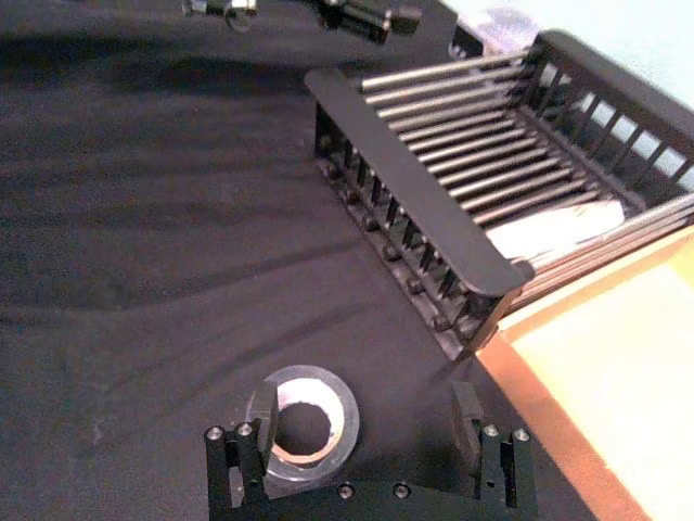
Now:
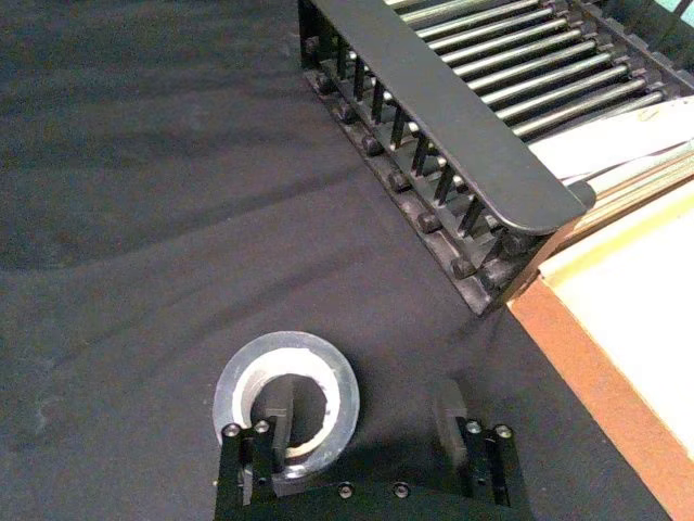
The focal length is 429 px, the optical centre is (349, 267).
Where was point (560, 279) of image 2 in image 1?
[515, 334]
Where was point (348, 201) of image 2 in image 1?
[350, 266]
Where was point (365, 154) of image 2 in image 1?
[365, 230]
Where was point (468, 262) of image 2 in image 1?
[445, 318]
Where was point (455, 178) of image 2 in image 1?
[435, 252]
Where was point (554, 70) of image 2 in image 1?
[512, 170]
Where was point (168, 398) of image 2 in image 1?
[203, 419]
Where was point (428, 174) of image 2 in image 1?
[415, 248]
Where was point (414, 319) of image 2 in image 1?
[402, 362]
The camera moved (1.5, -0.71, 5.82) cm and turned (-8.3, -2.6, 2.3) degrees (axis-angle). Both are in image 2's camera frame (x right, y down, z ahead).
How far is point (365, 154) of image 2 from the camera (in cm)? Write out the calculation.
In image 1: (365, 230)
Lens distortion: small
Corrected for the turn = (365, 230) rotated by (8.3, 2.6, -2.3) degrees = (382, 165)
Shift in x = 382 - 365 = 17 px
Pixels from centre = 382 - 349 = 33 px
Depth = (focal length · move right - pixels from centre · move ahead) / shift = (429 · 1.5 - 33 · 5.82) / 17 = (643.5 - 192.06) / 17 = 451.44 / 17 = 26.6 cm
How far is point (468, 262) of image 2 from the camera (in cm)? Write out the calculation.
In image 1: (445, 318)
Lens distortion: small
Corrected for the turn = (445, 318) rotated by (8.3, 2.6, -2.3) degrees = (466, 252)
Shift in y = 252 - 262 = -10 px
Pixels from centre = 252 - 267 = -15 px
Depth = (focal length · move down - pixels from centre · move ahead) / shift = (429 · (-0.71) - (-15) · 5.82) / (-10) = (-304.59 - (-87.3)) / (-10) = -217.29 / (-10) = 21.7 cm
